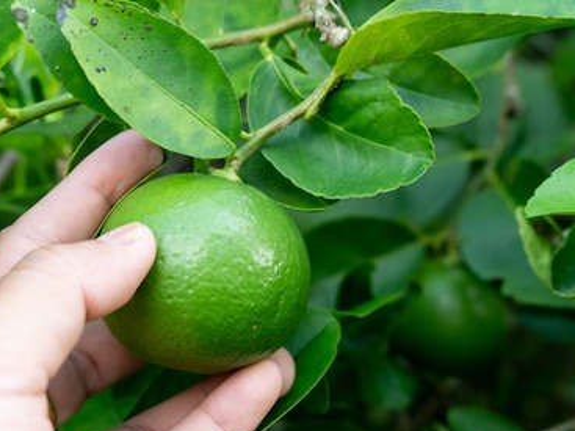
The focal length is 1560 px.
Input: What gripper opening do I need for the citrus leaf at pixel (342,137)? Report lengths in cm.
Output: It's about 3.0 cm across.
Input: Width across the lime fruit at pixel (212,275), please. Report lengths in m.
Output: Looks like 0.051 m.
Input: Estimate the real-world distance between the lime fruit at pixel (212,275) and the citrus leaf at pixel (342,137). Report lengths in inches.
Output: 2.1 in
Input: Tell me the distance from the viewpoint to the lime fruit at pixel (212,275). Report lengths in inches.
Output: It's 14.6 in away.
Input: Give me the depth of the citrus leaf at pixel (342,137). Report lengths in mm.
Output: Looks like 398 mm.
